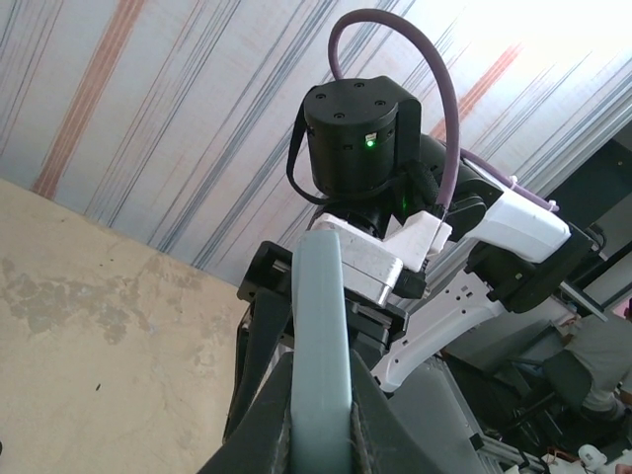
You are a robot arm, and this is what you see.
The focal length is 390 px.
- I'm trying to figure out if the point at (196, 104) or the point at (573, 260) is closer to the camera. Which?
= point at (573, 260)
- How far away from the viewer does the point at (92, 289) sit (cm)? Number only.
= 52.7
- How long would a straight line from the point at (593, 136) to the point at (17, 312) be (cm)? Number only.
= 97.8
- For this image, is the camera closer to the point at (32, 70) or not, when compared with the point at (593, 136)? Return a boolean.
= true
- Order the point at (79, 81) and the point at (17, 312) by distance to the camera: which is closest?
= point at (17, 312)
